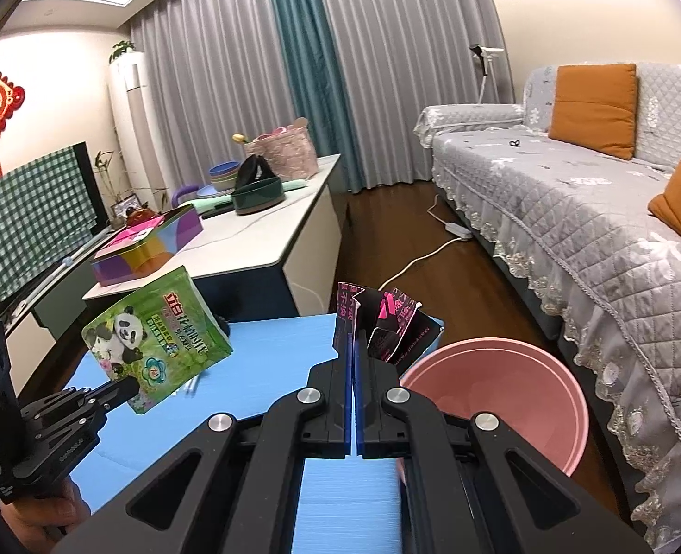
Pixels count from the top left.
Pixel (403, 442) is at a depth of 0.07 m.
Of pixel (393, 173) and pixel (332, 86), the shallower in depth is pixel (332, 86).
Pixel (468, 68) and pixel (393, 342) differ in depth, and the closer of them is pixel (393, 342).
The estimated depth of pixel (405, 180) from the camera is 2.13 m.
